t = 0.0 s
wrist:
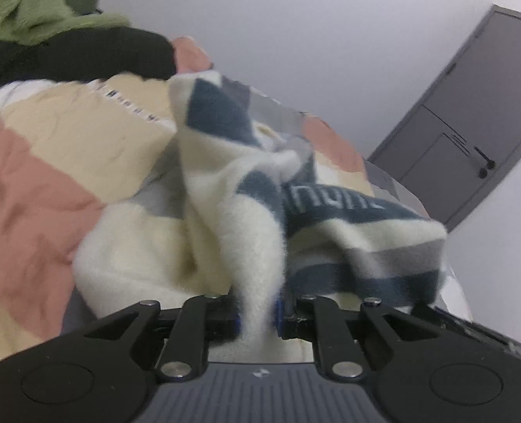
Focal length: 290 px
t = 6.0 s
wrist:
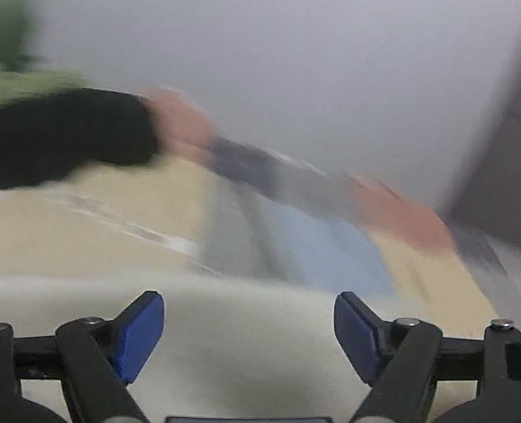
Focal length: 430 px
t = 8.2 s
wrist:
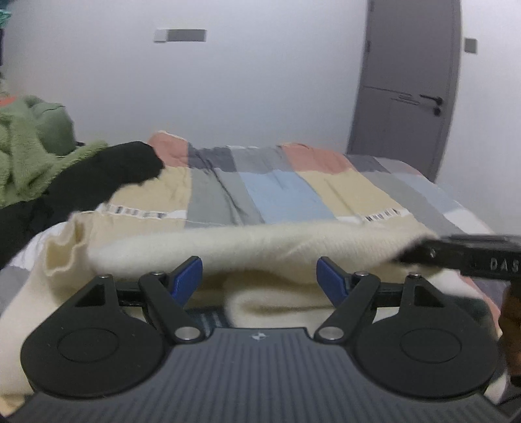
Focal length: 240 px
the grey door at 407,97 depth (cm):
143
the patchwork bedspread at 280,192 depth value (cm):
56
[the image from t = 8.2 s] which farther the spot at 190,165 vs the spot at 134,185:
spot at 190,165
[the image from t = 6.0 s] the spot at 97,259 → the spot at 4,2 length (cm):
44
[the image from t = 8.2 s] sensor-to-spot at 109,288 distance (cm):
8
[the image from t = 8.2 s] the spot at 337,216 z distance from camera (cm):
48
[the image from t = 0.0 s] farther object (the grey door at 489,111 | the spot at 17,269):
grey door at 489,111
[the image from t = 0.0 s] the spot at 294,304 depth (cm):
11
